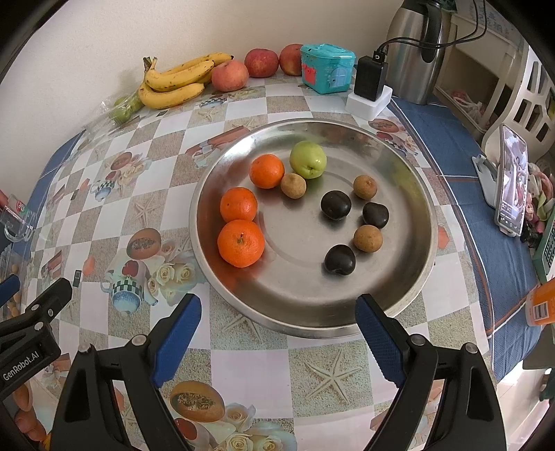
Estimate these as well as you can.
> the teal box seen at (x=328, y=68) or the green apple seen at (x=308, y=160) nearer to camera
That's the green apple.
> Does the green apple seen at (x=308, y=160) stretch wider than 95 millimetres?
nope
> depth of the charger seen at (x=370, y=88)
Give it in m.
The camera is 0.231 metres from the charger seen at (x=370, y=88).
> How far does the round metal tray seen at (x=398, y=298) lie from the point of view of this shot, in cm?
It's roughly 13.8 centimetres from the lens.
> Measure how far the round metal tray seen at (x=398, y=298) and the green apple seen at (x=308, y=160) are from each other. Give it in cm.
Looks like 14.7 centimetres.
